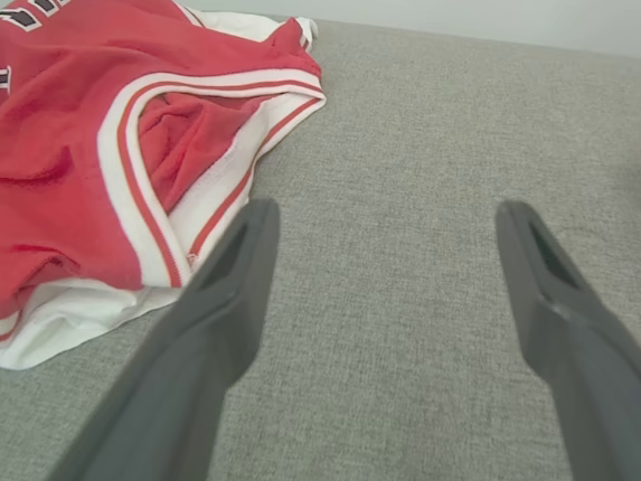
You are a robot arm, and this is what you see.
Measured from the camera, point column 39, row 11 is 26.1 centimetres away.
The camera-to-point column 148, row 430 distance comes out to 6.9 centimetres.
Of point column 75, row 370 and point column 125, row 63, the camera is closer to point column 75, row 370.
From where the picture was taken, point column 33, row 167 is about 22.7 centimetres away.
